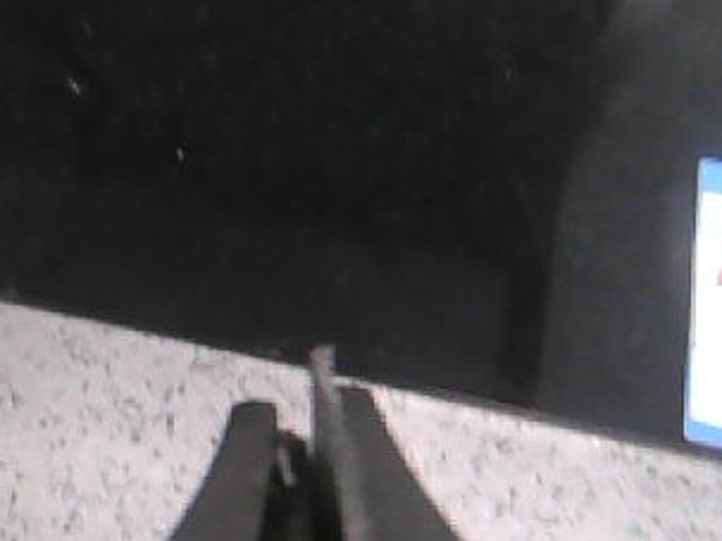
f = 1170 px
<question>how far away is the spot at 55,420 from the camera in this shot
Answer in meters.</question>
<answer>0.248</answer>
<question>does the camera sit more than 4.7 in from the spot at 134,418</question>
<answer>Yes</answer>
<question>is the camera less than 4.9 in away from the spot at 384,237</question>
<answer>No</answer>
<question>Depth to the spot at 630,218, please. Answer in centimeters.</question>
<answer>27.5</answer>
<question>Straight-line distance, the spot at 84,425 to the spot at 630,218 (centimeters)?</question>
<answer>13.1</answer>
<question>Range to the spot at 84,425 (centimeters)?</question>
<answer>24.8</answer>
